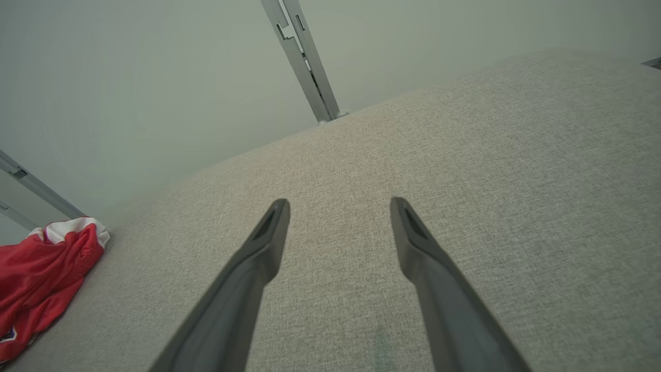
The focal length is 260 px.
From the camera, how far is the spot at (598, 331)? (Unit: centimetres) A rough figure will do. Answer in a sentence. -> The camera sees the spot at (598, 331) at a depth of 12 cm.
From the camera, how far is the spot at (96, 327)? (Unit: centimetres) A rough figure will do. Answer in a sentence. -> The camera sees the spot at (96, 327) at a depth of 24 cm.
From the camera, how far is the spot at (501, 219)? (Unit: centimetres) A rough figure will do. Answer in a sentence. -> The camera sees the spot at (501, 219) at a depth of 17 cm.
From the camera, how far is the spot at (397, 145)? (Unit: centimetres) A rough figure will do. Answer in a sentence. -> The camera sees the spot at (397, 145) at a depth of 27 cm.
